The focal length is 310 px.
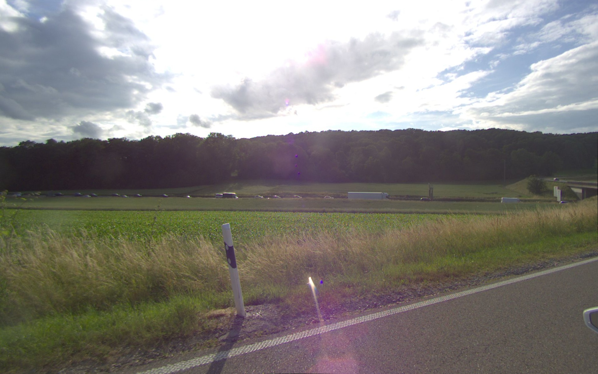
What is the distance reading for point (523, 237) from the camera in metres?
9.66

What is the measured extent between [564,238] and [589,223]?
581 cm

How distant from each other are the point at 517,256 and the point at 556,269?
1015mm

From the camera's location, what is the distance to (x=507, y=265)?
6.28 metres

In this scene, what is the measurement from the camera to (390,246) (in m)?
7.83

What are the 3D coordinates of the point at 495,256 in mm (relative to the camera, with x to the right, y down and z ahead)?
(4284, 1418, 6763)

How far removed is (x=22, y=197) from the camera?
526cm

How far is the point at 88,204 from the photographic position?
70437mm

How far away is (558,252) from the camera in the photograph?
24.9ft

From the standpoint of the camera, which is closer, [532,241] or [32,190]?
[32,190]

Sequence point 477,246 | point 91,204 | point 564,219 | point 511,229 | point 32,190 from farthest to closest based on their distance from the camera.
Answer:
point 91,204 → point 564,219 → point 511,229 → point 477,246 → point 32,190

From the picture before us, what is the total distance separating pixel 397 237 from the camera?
29.0 ft

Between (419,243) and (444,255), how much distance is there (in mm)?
1076

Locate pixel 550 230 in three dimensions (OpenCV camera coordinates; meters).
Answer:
(8.83, 1.40, 10.88)

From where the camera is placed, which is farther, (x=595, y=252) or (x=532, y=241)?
(x=532, y=241)

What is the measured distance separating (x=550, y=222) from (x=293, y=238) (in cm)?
932

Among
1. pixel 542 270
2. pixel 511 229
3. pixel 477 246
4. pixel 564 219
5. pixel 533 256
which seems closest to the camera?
pixel 542 270

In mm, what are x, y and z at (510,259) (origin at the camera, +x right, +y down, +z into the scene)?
(4554, 1469, 6665)

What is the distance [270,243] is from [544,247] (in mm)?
7177

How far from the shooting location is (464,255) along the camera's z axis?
276 inches

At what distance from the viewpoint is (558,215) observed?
522 inches

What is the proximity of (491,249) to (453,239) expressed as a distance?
91cm

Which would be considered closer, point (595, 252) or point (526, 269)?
point (526, 269)
